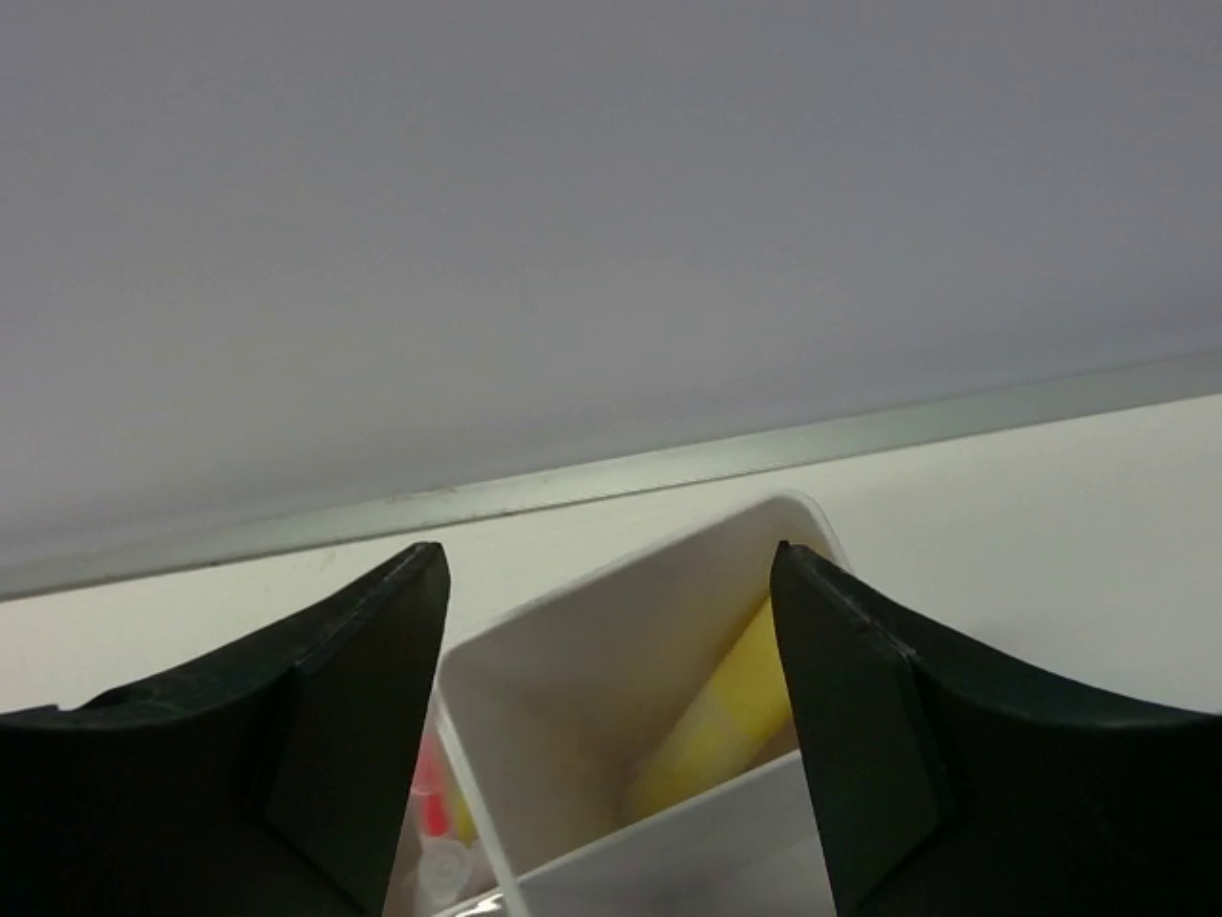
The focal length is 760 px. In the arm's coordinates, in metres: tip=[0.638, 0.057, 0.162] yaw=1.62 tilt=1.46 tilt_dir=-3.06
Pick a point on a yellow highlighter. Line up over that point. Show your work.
Yellow highlighter: pixel (739, 707)
Spot straight below the gripper: (670, 650)
Error right in the picture ≈ 0.013 m
Error up in the picture ≈ -0.010 m
Picture right, in the arm's axes = (cos(yaw), sin(yaw)) = (cos(1.62), sin(1.62)) = (-0.049, 0.999)
Picture up, in the arm's axes = (-sin(yaw), cos(yaw)) = (-0.999, -0.049)
Move = error right × picture right + error up × picture up = 0.013 × (-0.049, 0.999) + (-0.010) × (-0.999, -0.049) = (0.009, 0.013) m
Goal = tip + move = (0.638, 0.057) + (0.009, 0.013) = (0.647, 0.070) m
Length of the move = √(0.009² + 0.013²) = 0.016 m
Lined up already (within 0.02 m)? 0.016 < 0.02, so yes
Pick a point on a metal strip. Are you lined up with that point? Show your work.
Metal strip: pixel (1190, 377)
Spot straight below the gripper: (670, 650)
Error right in the picture ≈ 0.192 m
Error up in the picture ≈ 0.127 m
Picture right, in the arm's axes = (cos(yaw), sin(yaw)) = (cos(1.62), sin(1.62)) = (-0.049, 0.999)
Picture up, in the arm's axes = (-sin(yaw), cos(yaw)) = (-0.999, -0.049)
Move = error right × picture right + error up × picture up = 0.192 × (-0.049, 0.999) + 0.127 × (-0.999, -0.049) = (-0.136, 0.186) m
Goal = tip + move = (0.638, 0.057) + (-0.136, 0.186) = (0.502, 0.243) m
Length of the move = √((-0.136)² + 0.186²) = 0.230 m
Lined up (within 0.02 m)? 0.230 ≥ 0.02, so no
